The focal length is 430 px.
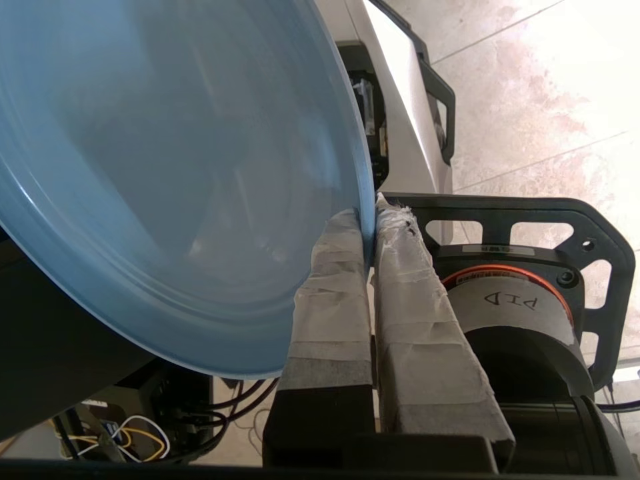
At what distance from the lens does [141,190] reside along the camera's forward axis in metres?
0.224

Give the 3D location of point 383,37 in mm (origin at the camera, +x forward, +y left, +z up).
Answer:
(792, -119, 377)

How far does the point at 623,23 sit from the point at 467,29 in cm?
31.2

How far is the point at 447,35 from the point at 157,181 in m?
0.943

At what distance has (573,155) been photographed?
1022mm

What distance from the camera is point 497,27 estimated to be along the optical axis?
933 mm

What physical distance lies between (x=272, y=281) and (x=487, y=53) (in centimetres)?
96.5

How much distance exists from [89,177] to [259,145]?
102 mm

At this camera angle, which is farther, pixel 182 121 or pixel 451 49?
pixel 451 49

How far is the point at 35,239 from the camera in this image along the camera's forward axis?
0.215m

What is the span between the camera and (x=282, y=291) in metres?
0.206

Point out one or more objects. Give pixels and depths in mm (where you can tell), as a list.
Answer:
- white label [509, 301]
- plate [123, 173]: 222 mm

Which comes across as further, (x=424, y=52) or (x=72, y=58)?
(x=424, y=52)

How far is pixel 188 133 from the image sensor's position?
0.200 metres

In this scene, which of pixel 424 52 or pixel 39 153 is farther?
pixel 424 52

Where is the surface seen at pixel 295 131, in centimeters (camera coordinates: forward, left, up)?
(16.4, 0.9, 4.1)

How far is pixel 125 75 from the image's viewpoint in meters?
0.195

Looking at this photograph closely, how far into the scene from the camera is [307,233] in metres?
0.186
